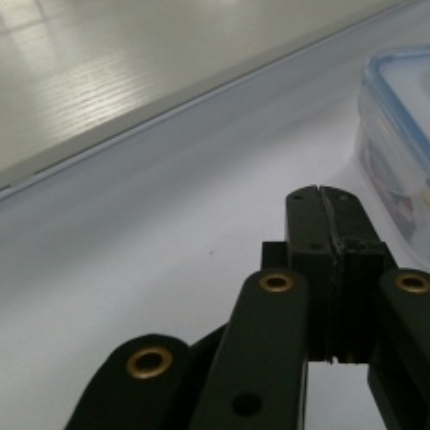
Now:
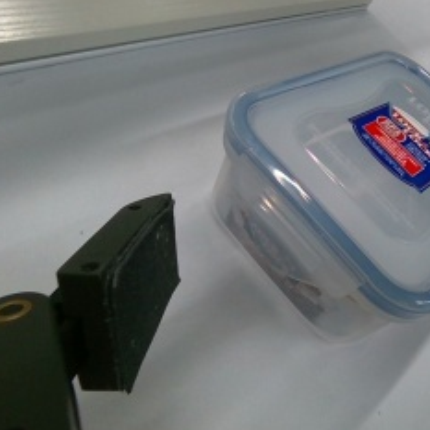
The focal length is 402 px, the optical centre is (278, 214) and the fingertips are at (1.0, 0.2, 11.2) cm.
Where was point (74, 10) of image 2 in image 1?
[177, 69]
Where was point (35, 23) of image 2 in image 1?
[151, 88]
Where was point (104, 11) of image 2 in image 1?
[200, 64]
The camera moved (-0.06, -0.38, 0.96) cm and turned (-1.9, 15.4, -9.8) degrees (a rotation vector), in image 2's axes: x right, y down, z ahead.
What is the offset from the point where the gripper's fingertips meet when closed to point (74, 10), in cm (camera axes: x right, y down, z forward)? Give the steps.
In image 1: (177, 69)
Lens distortion: small
Corrected for the turn = (177, 69) rotated by (1.9, -15.4, 9.8) degrees = (81, 11)
Disparity in x = 81 - 74 = 7 px, too small to triangulate
Depth ≈ 19.1 cm
Right of the camera ≈ -9.8 cm
Down from the camera ≈ -9.8 cm
From the fingertips = (right, down, depth) - fingertips = (-9.8, -9.8, 19.1) - (1.0, 0.2, 11.2) = (-10.8, -10.0, 7.9) cm
Would closing now pinch that exact spot? no
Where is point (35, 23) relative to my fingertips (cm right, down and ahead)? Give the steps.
In image 1: (151, 88)
Lens distortion: small, but there's too little parallax to triangulate reliably
Depth ≈ 17.5 cm
Right of the camera = (x - centre x) × depth / focal length = (35 - 278) × 17.5 / 402 = -10.6 cm
Down from the camera = (y - centre y) × depth / focal length = (23 - 214) × 17.5 / 402 = -8.3 cm
From the fingertips = (right, down, depth) - fingertips = (-10.6, -8.3, 17.5) - (1.0, 0.2, 11.2) = (-11.6, -8.5, 6.3) cm
Would closing now pinch that exact spot? no
